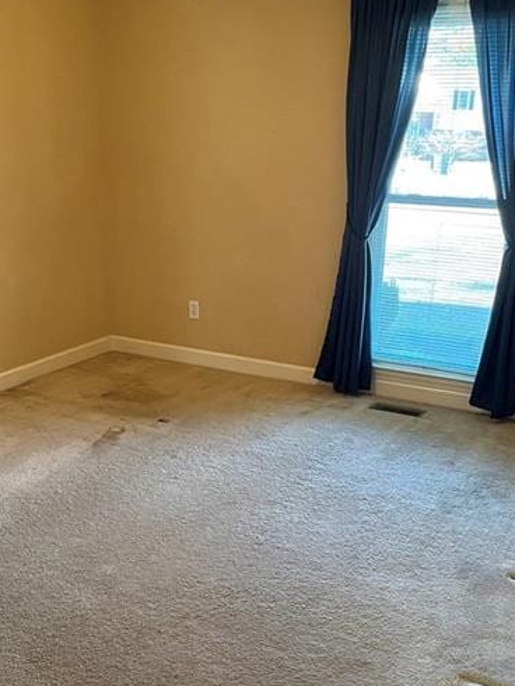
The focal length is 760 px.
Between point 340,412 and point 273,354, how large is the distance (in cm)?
73

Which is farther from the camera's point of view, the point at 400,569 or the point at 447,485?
the point at 447,485

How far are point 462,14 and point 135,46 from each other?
1935 millimetres

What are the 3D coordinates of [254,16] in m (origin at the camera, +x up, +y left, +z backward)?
(1.77, 0.02, -4.34)

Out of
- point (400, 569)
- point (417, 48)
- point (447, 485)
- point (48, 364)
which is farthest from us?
point (48, 364)

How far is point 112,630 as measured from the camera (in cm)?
226

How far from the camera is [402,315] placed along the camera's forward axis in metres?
4.34

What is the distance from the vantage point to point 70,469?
3370 millimetres

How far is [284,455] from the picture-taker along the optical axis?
11.8 ft

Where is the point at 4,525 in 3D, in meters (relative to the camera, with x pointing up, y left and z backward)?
(-0.71, 0.98, -2.87)

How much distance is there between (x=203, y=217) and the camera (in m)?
4.76

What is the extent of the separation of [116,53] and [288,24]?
1.15 m

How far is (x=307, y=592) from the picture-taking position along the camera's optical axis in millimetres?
2488

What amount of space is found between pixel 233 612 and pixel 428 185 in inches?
103

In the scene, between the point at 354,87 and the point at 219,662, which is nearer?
the point at 219,662

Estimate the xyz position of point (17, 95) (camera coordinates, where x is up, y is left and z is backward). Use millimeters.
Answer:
(1337, 1309, -4254)

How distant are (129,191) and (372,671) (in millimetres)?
3605

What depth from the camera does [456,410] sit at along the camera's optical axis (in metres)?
4.23

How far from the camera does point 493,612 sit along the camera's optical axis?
243cm

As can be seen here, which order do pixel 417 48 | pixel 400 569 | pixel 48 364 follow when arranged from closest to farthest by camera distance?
pixel 400 569 → pixel 417 48 → pixel 48 364

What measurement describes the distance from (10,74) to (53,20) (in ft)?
1.55

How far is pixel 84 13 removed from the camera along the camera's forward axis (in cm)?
464

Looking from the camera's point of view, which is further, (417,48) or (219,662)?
(417,48)
